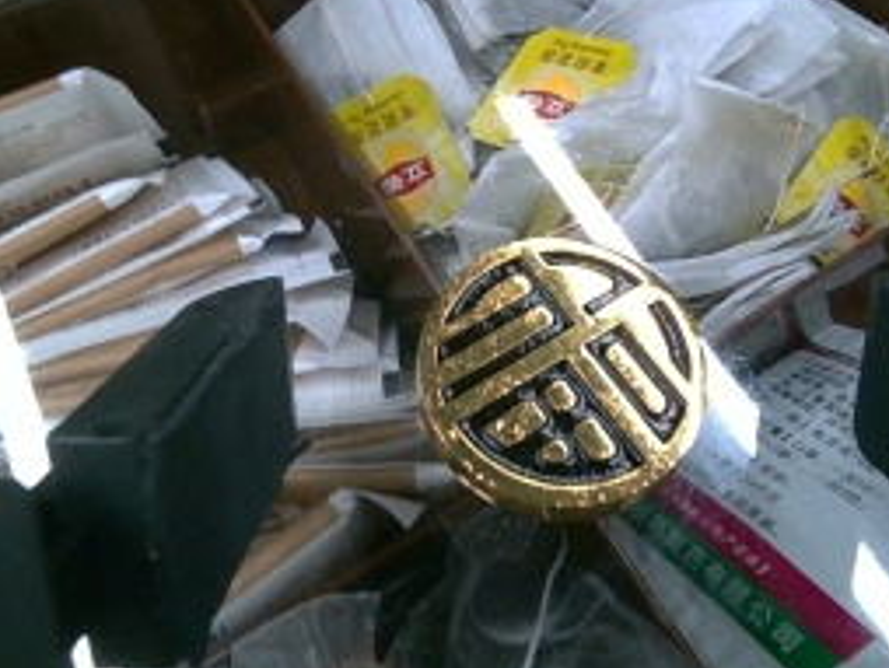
(1) In the camera view, does sliding the printed packet at (x=799, y=543) toward the round gold-and-black knob mean moving it right or left?
Solution: left
(2) A pointer held at the printed packet at (x=799, y=543) should indicate the round gold-and-black knob. Which way in the image does it aim horizontally, right or left?
Solution: left
